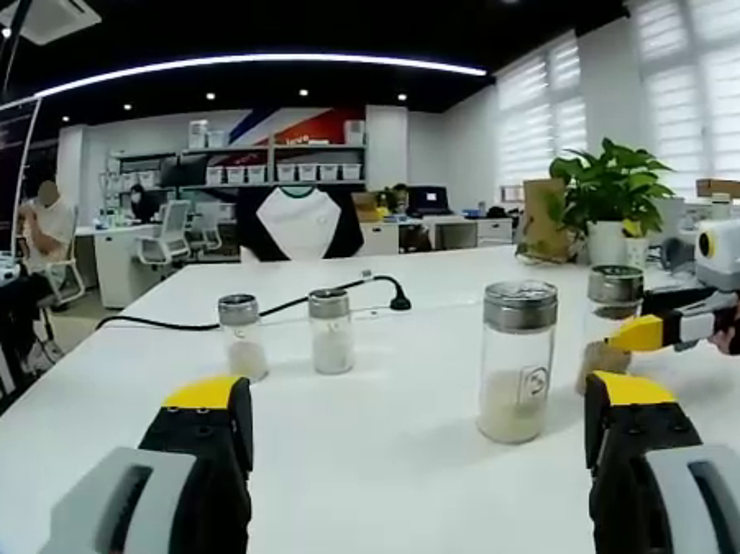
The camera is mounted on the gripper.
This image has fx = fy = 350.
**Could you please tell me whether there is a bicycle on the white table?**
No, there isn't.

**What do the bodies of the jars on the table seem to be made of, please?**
They seem to be made of clear glass or plastic.

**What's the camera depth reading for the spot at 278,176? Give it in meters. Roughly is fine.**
4.8 m

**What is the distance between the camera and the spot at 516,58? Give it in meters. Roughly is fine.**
3.1 m

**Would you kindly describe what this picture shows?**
A gripper with yellow-tipped fingers faces a white table holding several metal-lidded jars, with a leafy plant, desks, shelves and people in an office behind it.

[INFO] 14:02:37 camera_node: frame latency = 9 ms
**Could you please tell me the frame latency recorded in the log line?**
The recorded frame latency is 9 ms.

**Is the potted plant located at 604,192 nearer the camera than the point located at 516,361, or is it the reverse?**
the point located at 516,361

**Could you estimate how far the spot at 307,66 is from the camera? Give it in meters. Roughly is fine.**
4.1 m

